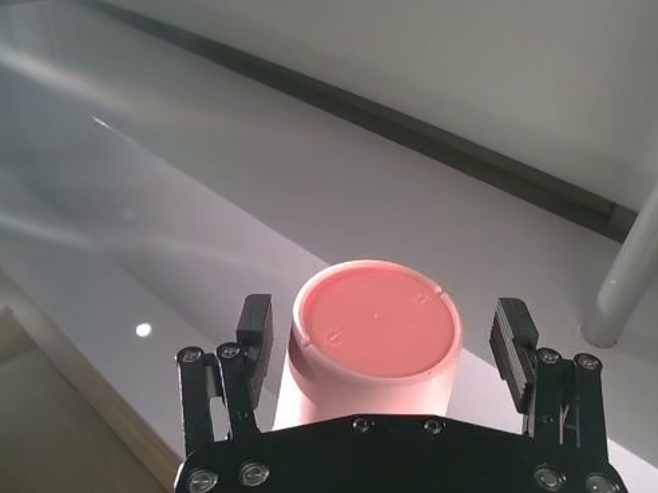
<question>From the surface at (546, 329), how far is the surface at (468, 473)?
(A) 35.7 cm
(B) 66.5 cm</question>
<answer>(B)</answer>
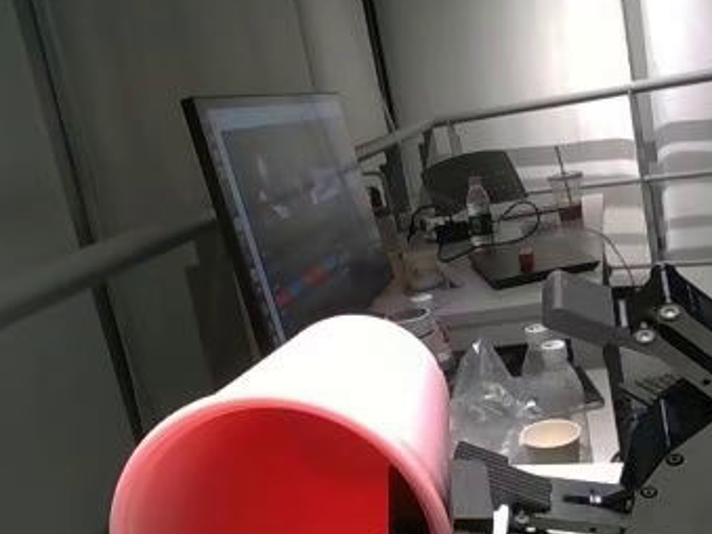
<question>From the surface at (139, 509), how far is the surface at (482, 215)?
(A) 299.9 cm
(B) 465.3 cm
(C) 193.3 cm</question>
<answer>(C)</answer>
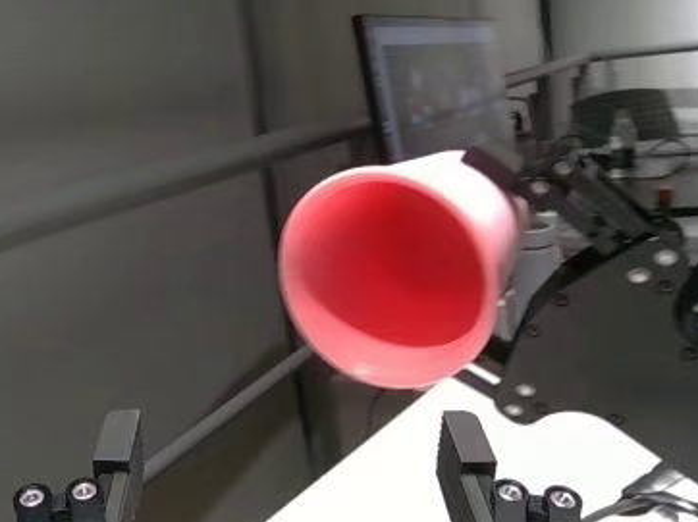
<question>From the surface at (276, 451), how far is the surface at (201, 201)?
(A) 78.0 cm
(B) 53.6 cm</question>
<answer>(B)</answer>
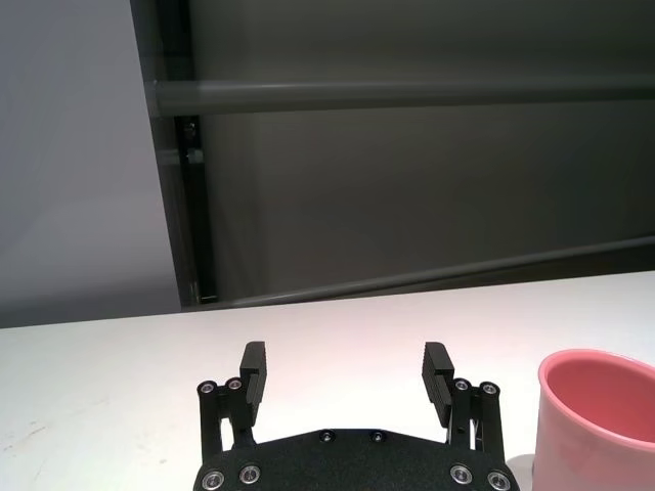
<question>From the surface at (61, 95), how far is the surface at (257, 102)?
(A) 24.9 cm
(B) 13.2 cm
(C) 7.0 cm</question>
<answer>(A)</answer>
